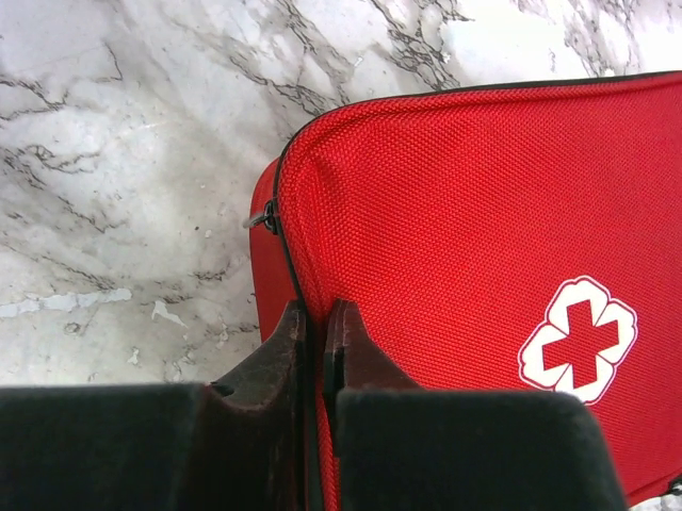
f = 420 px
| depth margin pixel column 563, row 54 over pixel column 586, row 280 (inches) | 4 |
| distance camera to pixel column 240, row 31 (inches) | 8 |
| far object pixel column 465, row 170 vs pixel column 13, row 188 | pixel column 13, row 188 |
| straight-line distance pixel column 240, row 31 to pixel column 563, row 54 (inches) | 9 |
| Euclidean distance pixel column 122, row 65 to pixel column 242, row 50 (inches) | 2 |
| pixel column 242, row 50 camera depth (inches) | 8 |
